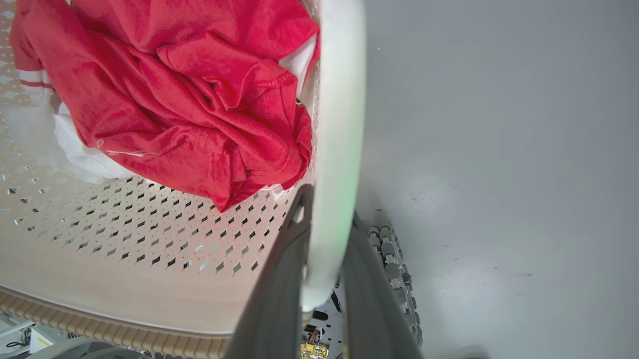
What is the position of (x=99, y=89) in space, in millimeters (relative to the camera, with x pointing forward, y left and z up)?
(166, 153, 61)

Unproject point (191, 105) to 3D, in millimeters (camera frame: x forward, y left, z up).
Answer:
(171, 89, 50)

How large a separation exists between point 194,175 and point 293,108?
9.3cm

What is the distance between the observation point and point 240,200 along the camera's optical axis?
0.213 meters

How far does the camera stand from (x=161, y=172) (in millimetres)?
190

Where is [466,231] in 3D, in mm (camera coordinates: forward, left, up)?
(369, -228, -84)

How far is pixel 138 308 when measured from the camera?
0.455 ft

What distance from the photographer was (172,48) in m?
0.160

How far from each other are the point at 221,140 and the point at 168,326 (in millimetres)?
120

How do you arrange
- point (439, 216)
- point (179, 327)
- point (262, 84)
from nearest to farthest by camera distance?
point (179, 327) → point (262, 84) → point (439, 216)

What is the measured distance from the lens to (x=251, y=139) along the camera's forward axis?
0.591ft

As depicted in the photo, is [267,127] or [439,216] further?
[439,216]

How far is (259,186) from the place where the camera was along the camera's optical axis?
0.218 meters

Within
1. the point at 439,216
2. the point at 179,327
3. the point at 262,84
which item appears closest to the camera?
the point at 179,327

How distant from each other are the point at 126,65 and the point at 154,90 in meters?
0.027

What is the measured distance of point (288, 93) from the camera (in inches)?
7.17

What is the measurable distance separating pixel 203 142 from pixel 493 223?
409mm

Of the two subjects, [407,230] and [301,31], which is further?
[407,230]

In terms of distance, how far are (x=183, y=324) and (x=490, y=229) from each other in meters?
0.410

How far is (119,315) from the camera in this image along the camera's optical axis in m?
0.132

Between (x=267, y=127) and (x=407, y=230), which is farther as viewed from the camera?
(x=407, y=230)

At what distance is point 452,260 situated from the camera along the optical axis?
0.374 m

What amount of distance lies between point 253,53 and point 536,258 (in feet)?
1.520
